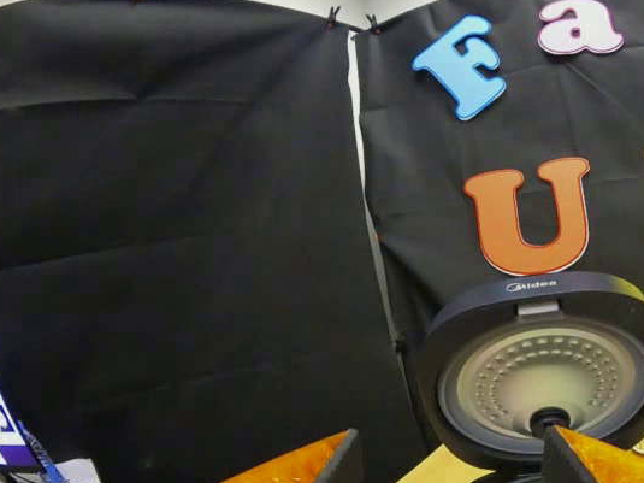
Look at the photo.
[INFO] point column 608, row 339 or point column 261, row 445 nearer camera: point column 608, row 339
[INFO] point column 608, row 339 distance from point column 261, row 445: 81.8 centimeters
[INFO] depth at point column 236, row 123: 89.7 centimeters
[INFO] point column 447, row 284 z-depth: 91.3 centimeters
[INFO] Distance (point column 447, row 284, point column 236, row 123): 69.7 centimeters
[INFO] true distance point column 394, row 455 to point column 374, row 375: 30.2 centimeters
